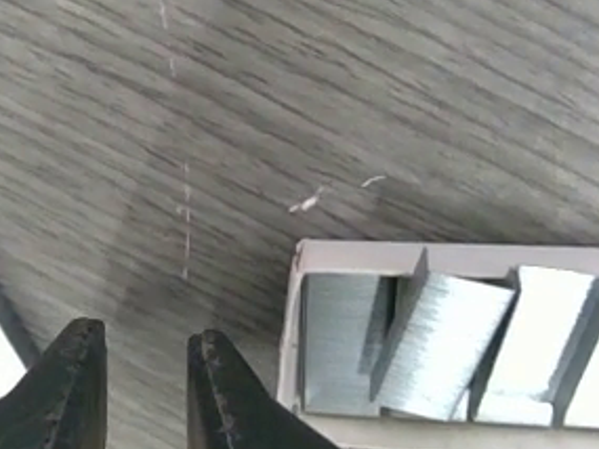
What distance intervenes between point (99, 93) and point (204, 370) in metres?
0.05

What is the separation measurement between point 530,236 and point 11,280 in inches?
3.34

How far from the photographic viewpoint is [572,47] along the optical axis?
0.14 m

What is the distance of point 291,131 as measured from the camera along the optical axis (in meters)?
0.14

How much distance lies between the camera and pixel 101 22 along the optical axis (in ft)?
0.45

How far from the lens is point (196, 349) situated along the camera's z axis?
131 mm

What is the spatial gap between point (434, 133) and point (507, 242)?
0.068 ft

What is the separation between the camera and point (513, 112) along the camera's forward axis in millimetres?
140

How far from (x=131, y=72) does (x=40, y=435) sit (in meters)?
0.07

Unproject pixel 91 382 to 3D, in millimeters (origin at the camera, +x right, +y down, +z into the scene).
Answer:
(-28, 21, 120)

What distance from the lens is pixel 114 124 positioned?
0.467ft

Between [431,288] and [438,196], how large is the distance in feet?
0.07

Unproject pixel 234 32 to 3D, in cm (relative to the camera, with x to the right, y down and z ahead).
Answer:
(-1.0, -2.9, 13.7)

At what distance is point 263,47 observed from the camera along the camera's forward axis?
0.452 feet

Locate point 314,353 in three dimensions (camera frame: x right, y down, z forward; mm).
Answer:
(2, 20, 144)

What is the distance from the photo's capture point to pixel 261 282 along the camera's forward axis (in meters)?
0.15

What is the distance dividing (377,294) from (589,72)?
0.04 m

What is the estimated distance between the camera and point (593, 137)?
0.14 meters
